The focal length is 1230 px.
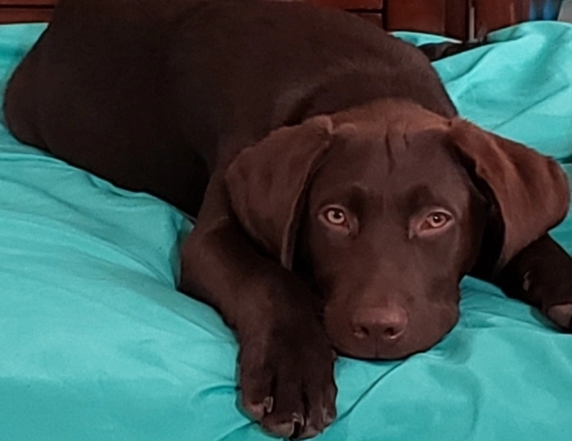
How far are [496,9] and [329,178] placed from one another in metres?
1.71

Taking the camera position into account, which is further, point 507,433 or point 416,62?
point 416,62

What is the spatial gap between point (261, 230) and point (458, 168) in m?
0.27

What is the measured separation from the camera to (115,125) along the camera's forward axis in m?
2.19

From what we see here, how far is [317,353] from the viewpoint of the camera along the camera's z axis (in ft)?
4.63

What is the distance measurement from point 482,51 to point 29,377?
5.34 ft

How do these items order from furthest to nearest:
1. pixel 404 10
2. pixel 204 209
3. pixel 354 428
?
pixel 404 10 → pixel 204 209 → pixel 354 428

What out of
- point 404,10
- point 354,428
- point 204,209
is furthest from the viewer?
point 404,10

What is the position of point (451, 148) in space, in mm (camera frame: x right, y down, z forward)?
(216, -93, 1601)

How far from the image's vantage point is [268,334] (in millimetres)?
1442

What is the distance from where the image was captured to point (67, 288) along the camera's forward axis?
1576 millimetres

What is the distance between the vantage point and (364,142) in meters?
1.59

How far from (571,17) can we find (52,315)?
6.71ft

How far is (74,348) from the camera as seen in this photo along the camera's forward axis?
143 centimetres

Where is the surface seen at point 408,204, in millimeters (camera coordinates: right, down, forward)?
(152, -20, 1526)

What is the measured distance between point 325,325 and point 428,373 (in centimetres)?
14

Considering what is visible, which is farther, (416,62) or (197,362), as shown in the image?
(416,62)

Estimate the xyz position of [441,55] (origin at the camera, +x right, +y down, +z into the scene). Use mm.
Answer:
(360, -381, 2841)

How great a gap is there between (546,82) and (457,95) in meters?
0.20

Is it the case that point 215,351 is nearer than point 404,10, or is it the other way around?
point 215,351

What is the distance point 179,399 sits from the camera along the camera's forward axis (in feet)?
4.48

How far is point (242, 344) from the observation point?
147cm

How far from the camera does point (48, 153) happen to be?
7.82 ft
